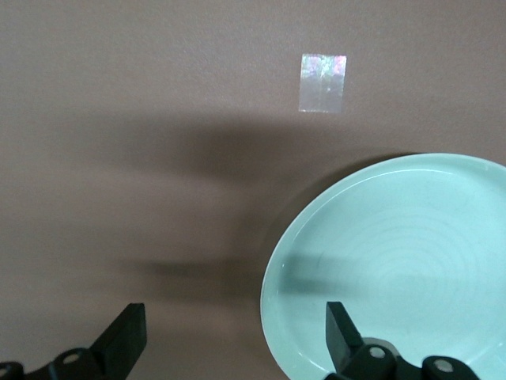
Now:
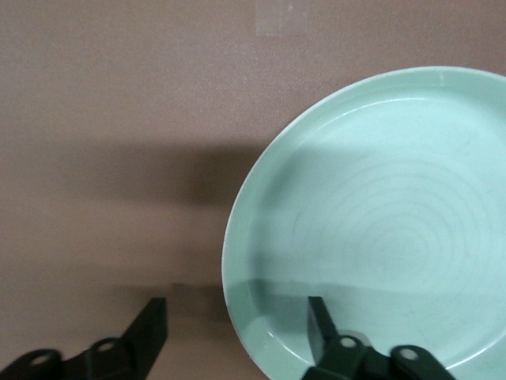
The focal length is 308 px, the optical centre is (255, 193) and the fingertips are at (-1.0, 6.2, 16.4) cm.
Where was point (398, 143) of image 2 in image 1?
[409, 202]
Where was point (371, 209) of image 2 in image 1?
[383, 251]
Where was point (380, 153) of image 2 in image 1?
[394, 209]
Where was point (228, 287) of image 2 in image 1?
[263, 294]
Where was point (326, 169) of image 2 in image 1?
[350, 218]
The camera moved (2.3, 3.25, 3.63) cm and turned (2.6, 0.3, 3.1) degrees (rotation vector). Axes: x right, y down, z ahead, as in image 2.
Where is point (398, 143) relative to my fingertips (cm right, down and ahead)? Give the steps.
Same point in image 1: (409, 202)
Lens distortion: small
Corrected for the turn = (409, 202) rotated by (-2.6, -0.3, -3.1) degrees = (408, 208)
Disparity in y = 208 − 143 = 65 px
Pixels from centre = 208 − 193 = 15 px
Depth = (focal length × move down − pixels from centre × move ahead) ÷ disparity = (308 × 3.25 − 15 × 3.63) ÷ 65 = (1001 − 54.45) ÷ 65 = 946.55 ÷ 65 = 14.6 cm
Right of the camera = (x − centre x) × depth ÷ focal length = (398 − 255) × 14.6 ÷ 308 = 6.8 cm
Down from the camera = (y − centre y) × depth ÷ focal length = (143 − 193) × 14.6 ÷ 308 = -2.4 cm
Offset = (right, down, depth) − fingertips = (6.8, -2.4, 14.6) − (-1.0, 6.2, 16.4) = (7.8, -8.6, -1.8) cm
Between the fingers? no
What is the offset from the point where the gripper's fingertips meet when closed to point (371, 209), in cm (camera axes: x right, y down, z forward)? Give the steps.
Same point in image 1: (383, 251)
Lens distortion: small
Corrected for the turn = (383, 251) rotated by (-2.6, -0.3, -3.1) degrees = (386, 258)
Disparity in y = 258 − 209 = 49 px
Pixels from centre = 258 − 193 = 65 px
Depth = (focal length × move down − pixels from centre × move ahead) ÷ disparity = (308 × 3.25 − 65 × 3.63) ÷ 49 = (1001 − 235.95) ÷ 49 = 765.05 ÷ 49 = 15.6 cm
Right of the camera = (x − centre x) × depth ÷ focal length = (371 − 255) × 15.6 ÷ 308 = 5.9 cm
Down from the camera = (y − centre y) × depth ÷ focal length = (209 − 193) × 15.6 ÷ 308 = 0.8 cm
Offset = (right, down, depth) − fingertips = (5.9, 0.8, 15.6) − (-1.0, 6.2, 16.4) = (6.9, -5.4, -0.8) cm
Between the fingers? no
